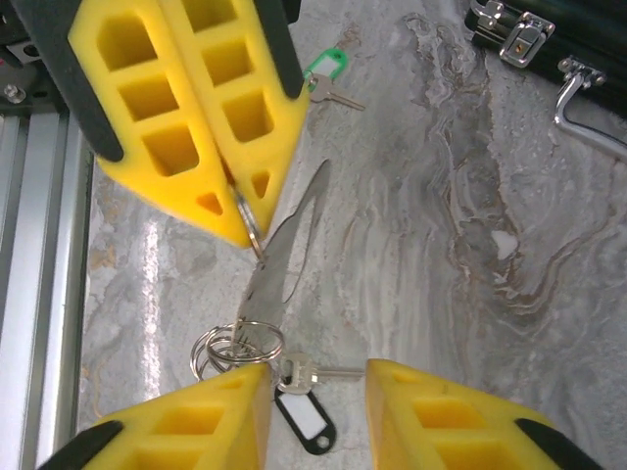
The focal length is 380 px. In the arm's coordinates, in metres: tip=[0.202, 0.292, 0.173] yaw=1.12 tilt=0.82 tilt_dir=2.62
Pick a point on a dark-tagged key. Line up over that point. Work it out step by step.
Dark-tagged key: at (307, 423)
Going straight down, the gripper lands at: (301, 384)
Offset right in the image ≈ 0.003 m
Offset up in the image ≈ -0.022 m
Image right, in the arm's axes = (cos(yaw), sin(yaw)) = (cos(1.12), sin(1.12)) = (0.436, 0.900)
Image up, in the arm's axes = (-sin(yaw), cos(yaw)) = (-0.900, 0.436)
Move = offset right × image right + offset up × image up = 0.003 × (0.436, 0.900) + (-0.022) × (-0.900, 0.436) = (0.021, -0.007) m
Target = tip + move = (0.202, 0.292) + (0.021, -0.007) = (0.223, 0.285) m
Length of the move = √(0.021² + (-0.007)²) = 0.022 m
Lined up to begin with (within 0.02 m)? 0.022 ≥ 0.02, so no
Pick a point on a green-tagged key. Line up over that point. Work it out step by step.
Green-tagged key: at (328, 70)
Going straight down, the gripper lands at: (301, 384)
Offset right in the image ≈ 0.023 m
Offset up in the image ≈ 0.243 m
Image right, in the arm's axes = (cos(yaw), sin(yaw)) = (cos(1.12), sin(1.12)) = (0.436, 0.900)
Image up, in the arm's axes = (-sin(yaw), cos(yaw)) = (-0.900, 0.436)
Move = offset right × image right + offset up × image up = 0.023 × (0.436, 0.900) + 0.243 × (-0.900, 0.436) = (-0.209, 0.127) m
Target = tip + move = (0.202, 0.292) + (-0.209, 0.127) = (-0.007, 0.419) m
Length of the move = √((-0.209)² + 0.127²) = 0.245 m
Lined up to begin with (within 0.02 m)? 0.245 ≥ 0.02, so no
